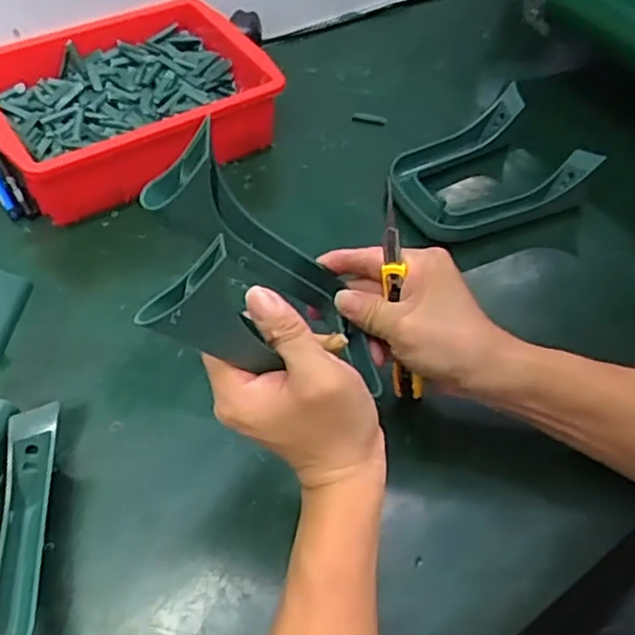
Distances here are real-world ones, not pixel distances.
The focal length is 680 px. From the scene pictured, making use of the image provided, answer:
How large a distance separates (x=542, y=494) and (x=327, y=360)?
21.9 centimetres

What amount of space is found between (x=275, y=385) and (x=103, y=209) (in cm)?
34.0

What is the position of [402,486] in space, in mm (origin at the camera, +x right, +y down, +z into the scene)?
(57, 114, 461)

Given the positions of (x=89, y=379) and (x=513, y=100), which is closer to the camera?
(x=89, y=379)

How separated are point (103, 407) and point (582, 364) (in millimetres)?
326

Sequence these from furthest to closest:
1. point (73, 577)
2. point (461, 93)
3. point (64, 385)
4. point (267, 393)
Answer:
point (461, 93) > point (64, 385) > point (73, 577) > point (267, 393)

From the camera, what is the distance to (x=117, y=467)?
46.1cm

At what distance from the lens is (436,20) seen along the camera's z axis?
2.802 feet

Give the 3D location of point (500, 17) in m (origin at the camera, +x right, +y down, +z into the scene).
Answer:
(0.234, -0.383, 0.869)

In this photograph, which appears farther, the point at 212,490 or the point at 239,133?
the point at 239,133

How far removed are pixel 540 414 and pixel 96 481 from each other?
11.57 inches

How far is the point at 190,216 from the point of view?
0.393 meters

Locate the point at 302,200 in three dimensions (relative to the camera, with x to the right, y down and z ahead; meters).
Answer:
(-0.014, -0.106, 0.618)

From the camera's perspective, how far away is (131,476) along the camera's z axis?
1.501 feet

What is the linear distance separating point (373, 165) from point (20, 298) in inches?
14.24

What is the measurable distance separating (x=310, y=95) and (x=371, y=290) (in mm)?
354

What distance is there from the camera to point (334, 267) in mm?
449

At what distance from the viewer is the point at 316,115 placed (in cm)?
70.7

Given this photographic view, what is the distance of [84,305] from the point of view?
54.1 centimetres

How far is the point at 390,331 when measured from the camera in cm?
41.5

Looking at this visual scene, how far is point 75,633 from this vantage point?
394mm

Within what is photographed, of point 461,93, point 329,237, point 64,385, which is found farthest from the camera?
point 461,93

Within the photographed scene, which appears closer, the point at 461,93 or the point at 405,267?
the point at 405,267
